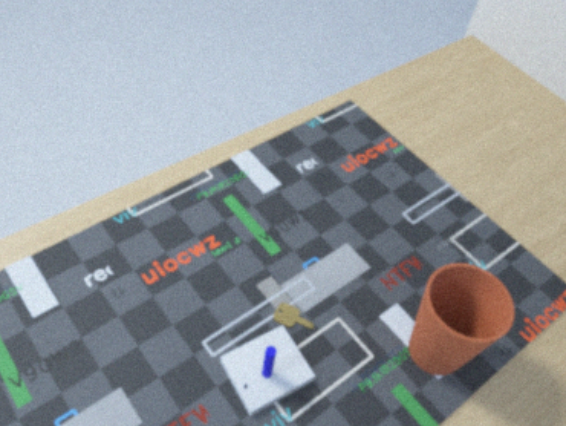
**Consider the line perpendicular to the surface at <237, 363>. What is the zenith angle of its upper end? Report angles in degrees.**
0

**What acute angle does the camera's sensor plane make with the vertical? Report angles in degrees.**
52

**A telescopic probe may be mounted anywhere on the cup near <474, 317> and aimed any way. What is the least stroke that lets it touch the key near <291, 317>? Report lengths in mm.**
97

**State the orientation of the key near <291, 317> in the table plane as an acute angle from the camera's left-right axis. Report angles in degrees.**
26

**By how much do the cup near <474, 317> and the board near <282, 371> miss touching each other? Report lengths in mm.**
101

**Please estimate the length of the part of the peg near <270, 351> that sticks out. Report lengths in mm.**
50

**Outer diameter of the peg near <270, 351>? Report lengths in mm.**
10

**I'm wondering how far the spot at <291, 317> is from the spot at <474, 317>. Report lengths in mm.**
180

